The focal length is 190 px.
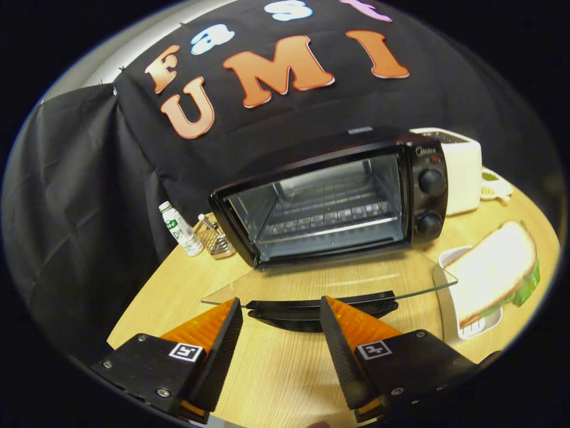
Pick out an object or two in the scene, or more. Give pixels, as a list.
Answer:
- sandwich (493, 270)
- glass door (336, 278)
- black door handle (293, 314)
- toaster oven (333, 199)

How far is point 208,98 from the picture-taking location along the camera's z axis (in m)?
0.578

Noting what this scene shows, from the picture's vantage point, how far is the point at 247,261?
313 millimetres

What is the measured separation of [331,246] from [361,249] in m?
0.048

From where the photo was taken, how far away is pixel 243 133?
65.1 centimetres

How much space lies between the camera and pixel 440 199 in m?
0.193

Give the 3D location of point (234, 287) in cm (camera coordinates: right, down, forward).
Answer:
(-9.5, 15.7, 33.3)

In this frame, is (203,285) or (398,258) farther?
(203,285)

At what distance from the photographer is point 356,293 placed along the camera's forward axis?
0.778ft

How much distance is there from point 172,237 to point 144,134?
639 mm

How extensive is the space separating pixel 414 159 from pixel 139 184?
1063mm

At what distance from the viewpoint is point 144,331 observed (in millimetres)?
291

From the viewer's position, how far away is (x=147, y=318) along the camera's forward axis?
328 mm

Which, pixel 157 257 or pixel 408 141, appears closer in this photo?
pixel 408 141

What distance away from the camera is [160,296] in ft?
1.269

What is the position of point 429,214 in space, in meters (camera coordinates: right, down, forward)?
(0.194, -0.001, 0.209)

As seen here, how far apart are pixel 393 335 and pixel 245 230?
0.257m

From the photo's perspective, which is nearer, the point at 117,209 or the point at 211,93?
the point at 211,93
